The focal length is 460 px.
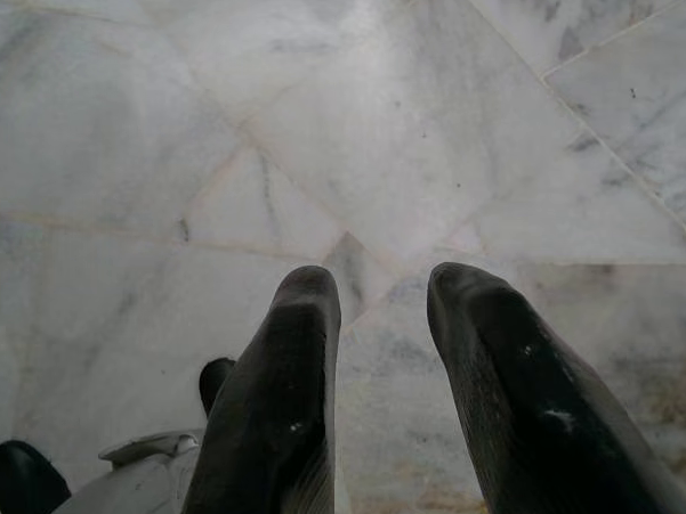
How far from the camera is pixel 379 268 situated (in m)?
0.671

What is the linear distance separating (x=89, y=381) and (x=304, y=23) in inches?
23.80

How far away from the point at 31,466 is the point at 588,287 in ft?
2.666

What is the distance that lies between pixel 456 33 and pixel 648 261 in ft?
1.508

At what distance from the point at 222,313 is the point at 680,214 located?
2.337 feet

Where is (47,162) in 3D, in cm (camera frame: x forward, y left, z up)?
(64.5, 42.1, 13.5)

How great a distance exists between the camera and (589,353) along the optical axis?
68.7 cm

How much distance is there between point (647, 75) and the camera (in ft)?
2.423

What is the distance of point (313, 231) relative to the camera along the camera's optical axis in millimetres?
667

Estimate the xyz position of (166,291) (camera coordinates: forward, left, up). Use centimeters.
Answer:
(64.3, 24.8, -4.8)

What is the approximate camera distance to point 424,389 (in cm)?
66.2

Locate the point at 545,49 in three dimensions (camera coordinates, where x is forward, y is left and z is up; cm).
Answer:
(72.7, -32.0, 32.9)

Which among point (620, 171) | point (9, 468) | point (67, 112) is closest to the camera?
point (9, 468)

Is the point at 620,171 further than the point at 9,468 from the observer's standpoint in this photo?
Yes

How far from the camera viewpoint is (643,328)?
2.290ft

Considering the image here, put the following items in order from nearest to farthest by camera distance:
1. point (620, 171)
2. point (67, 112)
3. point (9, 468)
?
point (9, 468)
point (67, 112)
point (620, 171)

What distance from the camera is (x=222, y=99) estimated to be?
26.52 inches

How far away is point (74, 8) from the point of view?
668mm

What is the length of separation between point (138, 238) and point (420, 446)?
494mm

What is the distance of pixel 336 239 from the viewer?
0.669 meters

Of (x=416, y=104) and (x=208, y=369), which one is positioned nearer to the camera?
(x=208, y=369)

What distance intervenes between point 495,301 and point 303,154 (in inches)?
24.72
